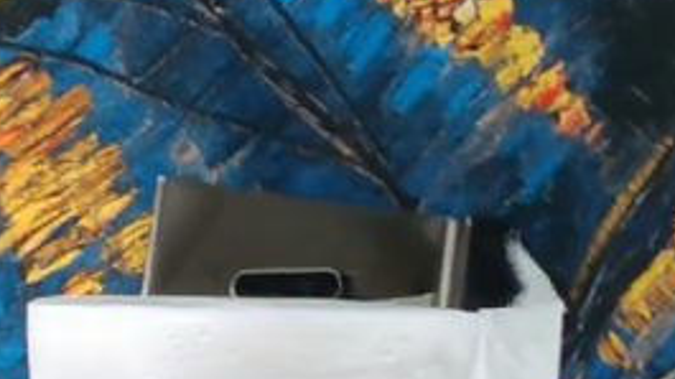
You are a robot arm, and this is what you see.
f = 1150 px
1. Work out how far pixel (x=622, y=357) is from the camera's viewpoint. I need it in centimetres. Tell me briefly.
The distance between the lens and pixel (x=622, y=357) is 38.2 centimetres.
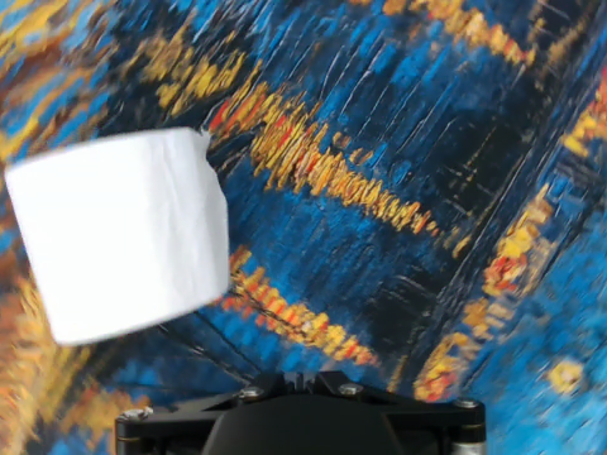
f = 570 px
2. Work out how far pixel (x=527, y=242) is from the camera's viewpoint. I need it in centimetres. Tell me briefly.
The distance between the lens and pixel (x=527, y=242) is 42.7 centimetres.
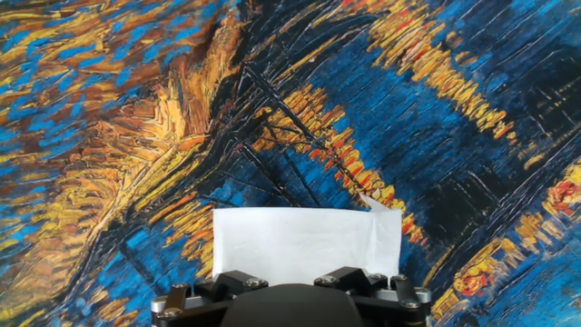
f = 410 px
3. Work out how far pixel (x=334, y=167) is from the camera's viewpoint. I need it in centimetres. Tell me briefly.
The distance between the lens and pixel (x=334, y=167) is 36.2 centimetres.
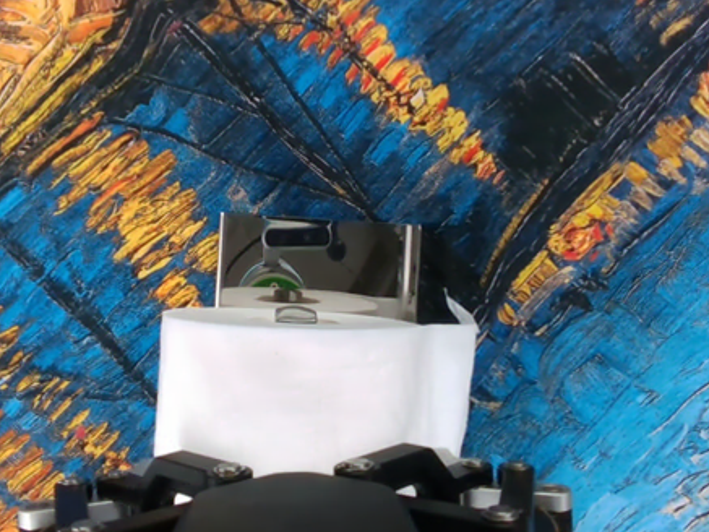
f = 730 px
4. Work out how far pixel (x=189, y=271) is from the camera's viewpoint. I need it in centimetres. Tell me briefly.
The distance between the lens and pixel (x=189, y=271) is 38.3 centimetres.
